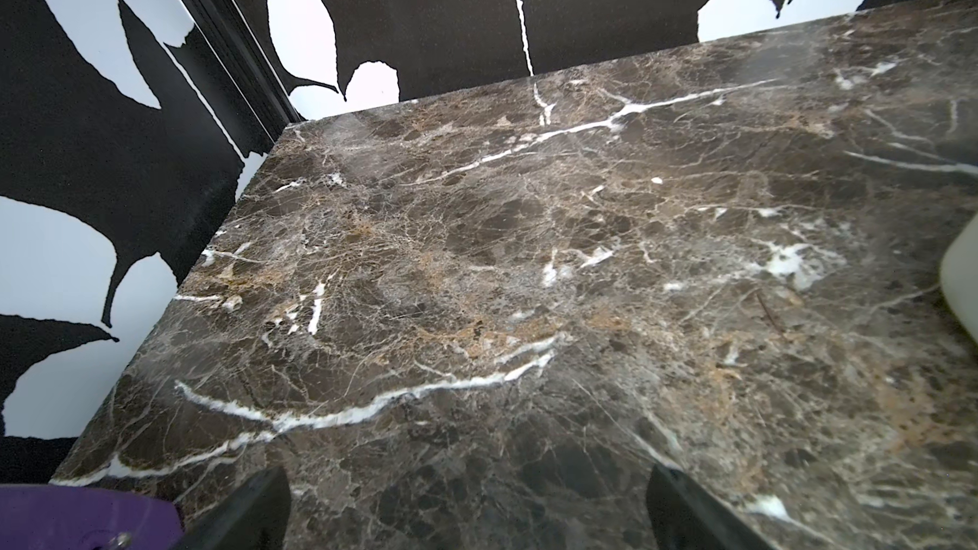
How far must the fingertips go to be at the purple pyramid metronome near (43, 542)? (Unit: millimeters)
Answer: The distance separating the purple pyramid metronome near (43, 542) from the fingertips is 153mm.
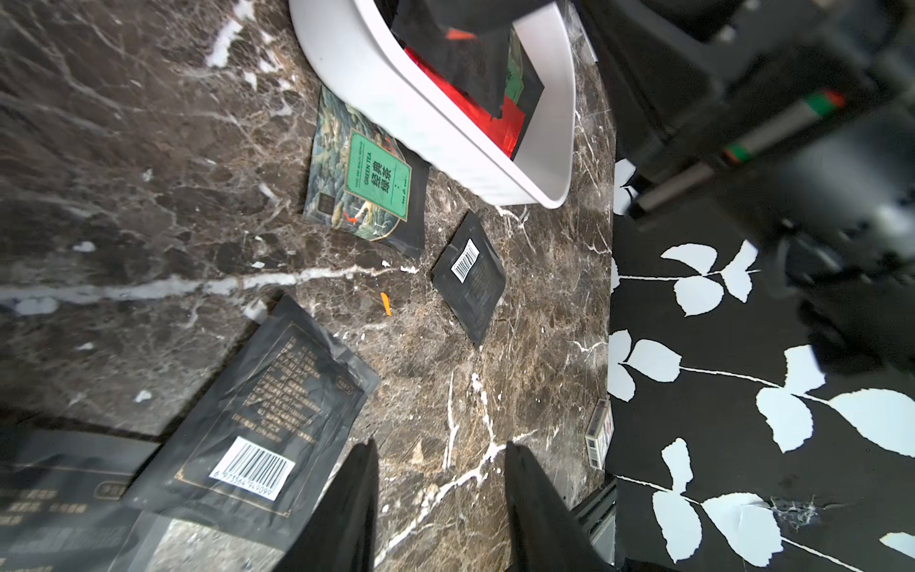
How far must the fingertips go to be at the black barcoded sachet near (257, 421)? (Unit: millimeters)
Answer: The distance separating the black barcoded sachet near (257, 421) from the fingertips is 104mm.
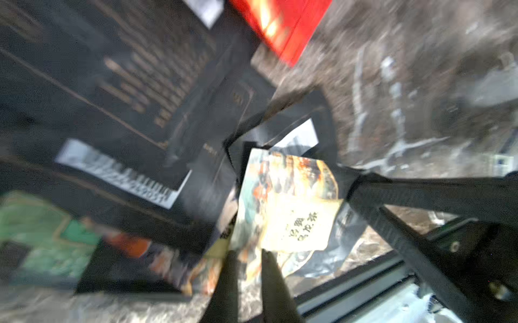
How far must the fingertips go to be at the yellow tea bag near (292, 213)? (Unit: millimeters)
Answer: The distance separating the yellow tea bag near (292, 213) from the fingertips is 30mm.
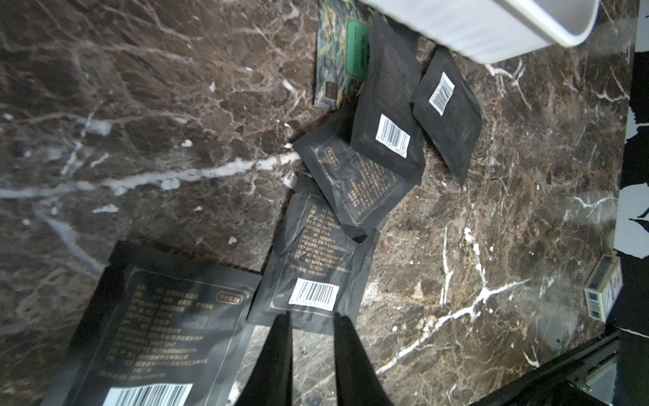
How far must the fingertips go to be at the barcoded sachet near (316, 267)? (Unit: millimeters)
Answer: The distance separating the barcoded sachet near (316, 267) from the fingertips is 56mm.
